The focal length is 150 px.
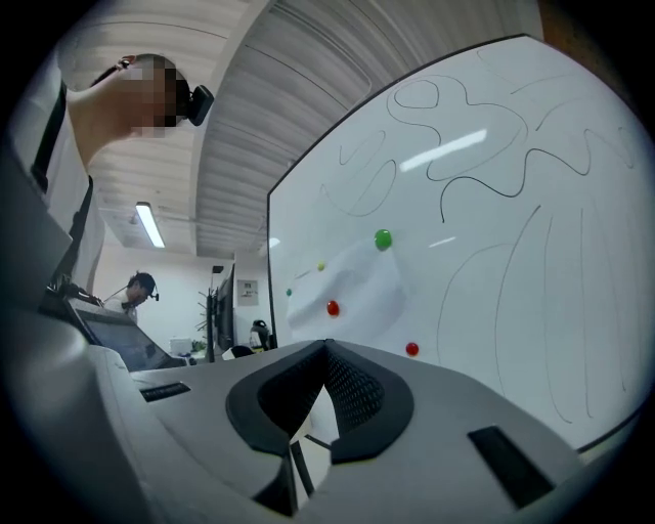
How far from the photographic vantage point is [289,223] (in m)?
0.51

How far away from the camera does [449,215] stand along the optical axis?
0.642 ft

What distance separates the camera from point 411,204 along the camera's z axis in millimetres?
240

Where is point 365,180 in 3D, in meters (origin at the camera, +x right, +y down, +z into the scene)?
(0.084, -0.174, 0.315)

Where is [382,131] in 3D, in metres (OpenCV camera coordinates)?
(0.130, -0.306, 0.296)

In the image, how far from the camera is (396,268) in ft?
0.81

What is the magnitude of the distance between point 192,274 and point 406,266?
390.9 centimetres

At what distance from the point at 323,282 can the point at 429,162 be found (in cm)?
32.6

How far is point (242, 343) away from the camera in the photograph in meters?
2.77

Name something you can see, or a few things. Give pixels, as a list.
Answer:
- marker lines [491,185]

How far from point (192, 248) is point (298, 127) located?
3.17 meters

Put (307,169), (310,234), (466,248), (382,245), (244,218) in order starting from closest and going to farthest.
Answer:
(466,248), (382,245), (310,234), (307,169), (244,218)

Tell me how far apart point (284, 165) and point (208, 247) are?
2.73 metres

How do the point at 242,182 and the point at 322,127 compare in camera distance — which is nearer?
the point at 322,127

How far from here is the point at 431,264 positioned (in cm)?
20.9

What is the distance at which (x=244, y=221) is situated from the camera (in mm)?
2631

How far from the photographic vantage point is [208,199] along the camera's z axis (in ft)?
6.28

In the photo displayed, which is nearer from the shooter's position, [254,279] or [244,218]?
[244,218]
